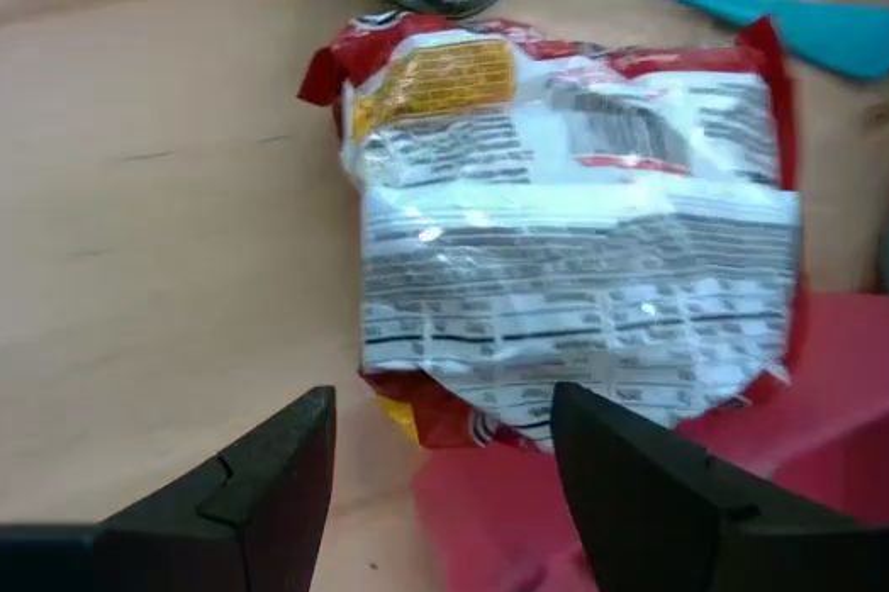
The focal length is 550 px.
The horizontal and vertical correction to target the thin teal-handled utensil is 13.3 centimetres to the right and 7.8 centimetres up.
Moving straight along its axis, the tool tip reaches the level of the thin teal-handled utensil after 9.6 centimetres.
